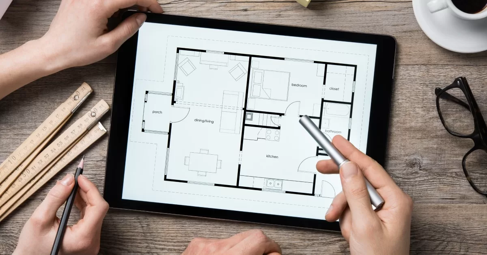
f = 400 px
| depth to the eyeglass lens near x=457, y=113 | 18.3 in |
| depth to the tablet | 17.9 in |
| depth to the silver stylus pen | 14.4 in |
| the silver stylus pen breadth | 0.4 in |
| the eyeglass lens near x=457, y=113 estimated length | 2.2 in |
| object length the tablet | 12.8 in |
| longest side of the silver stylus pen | 4.3 in |
